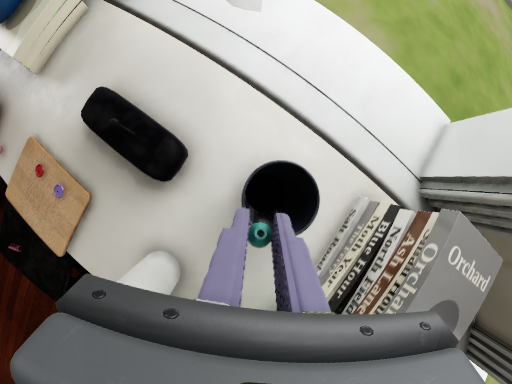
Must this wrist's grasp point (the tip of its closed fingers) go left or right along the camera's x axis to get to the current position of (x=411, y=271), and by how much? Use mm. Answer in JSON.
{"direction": "right", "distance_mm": 160}

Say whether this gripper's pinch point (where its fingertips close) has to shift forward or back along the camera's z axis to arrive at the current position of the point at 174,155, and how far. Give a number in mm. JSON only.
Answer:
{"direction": "forward", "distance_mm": 174}

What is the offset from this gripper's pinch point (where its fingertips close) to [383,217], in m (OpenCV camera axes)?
(0.188, 0.012, 0.150)

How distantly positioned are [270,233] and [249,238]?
0.66 inches

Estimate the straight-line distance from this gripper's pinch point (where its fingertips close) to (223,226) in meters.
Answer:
0.240

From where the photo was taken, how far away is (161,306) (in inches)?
2.65

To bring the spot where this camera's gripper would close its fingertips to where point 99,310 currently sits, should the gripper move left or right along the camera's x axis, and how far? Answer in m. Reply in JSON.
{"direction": "left", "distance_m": 0.048}

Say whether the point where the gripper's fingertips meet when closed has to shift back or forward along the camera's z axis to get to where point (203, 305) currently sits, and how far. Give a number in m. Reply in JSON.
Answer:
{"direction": "back", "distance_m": 0.135}

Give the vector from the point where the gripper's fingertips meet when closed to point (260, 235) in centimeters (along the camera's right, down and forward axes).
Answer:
(0.0, 0.9, -0.1)

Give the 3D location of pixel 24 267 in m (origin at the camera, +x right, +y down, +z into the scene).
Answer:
(-0.951, 0.310, 0.729)

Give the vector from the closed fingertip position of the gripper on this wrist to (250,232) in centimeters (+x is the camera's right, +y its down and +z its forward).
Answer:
(-0.8, 0.5, -0.7)

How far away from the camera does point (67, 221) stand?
1.325 feet

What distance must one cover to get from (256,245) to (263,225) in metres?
0.017

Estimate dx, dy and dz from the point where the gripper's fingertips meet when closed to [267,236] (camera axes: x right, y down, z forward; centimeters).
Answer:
(0.5, 0.8, -0.9)

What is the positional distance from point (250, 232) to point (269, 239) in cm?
1.6

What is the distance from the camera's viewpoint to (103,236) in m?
0.422

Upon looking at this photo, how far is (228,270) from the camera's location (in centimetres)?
11.2

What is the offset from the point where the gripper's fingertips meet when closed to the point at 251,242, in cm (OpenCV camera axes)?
(-0.7, 1.3, -0.8)

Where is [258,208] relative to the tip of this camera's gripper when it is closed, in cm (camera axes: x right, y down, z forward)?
(0.0, 0.1, 22.3)

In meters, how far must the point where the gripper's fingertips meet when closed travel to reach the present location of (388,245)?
0.210
